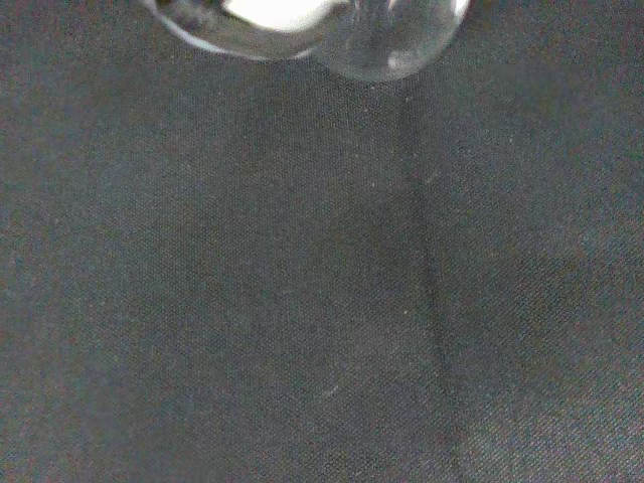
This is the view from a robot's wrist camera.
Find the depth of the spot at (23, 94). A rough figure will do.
roughly 180 millimeters

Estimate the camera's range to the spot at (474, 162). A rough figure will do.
roughly 168 millimeters

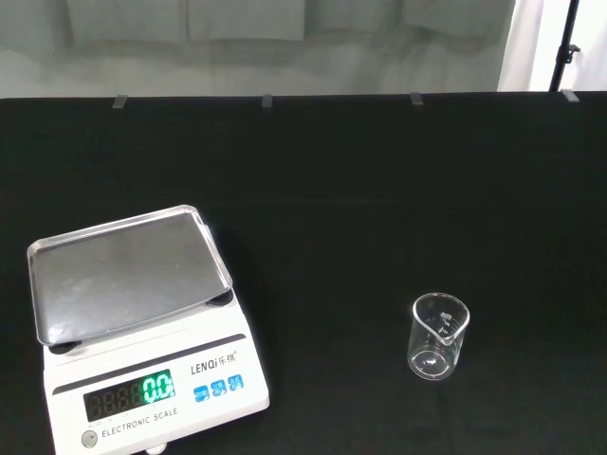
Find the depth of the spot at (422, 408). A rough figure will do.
roughly 566 millimeters

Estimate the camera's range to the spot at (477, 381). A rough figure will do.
roughly 589 millimeters

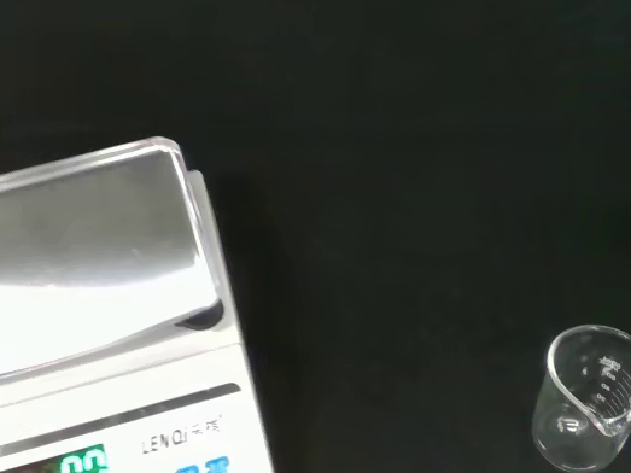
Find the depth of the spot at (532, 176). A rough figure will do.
roughly 570 millimeters

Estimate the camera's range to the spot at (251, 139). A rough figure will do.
roughly 619 millimeters

